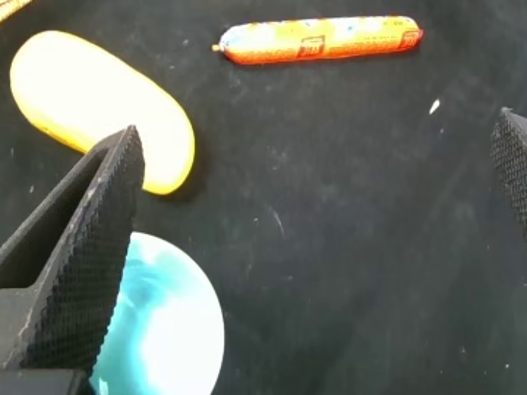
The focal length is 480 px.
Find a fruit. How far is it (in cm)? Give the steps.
Location: (106, 108)
Endpoints: (13, 57), (193, 158)
Span in pixels = √((193 − 13)² + (158 − 57)²) = 206 px
Physical span ≈ 11.3 cm
Distance = focal length × physical span ÷ span in pixels = 480 × 11.3 ÷ 206 = 26.3 cm
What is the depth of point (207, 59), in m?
0.337
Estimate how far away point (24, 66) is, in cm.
25.9
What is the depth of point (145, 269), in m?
0.226
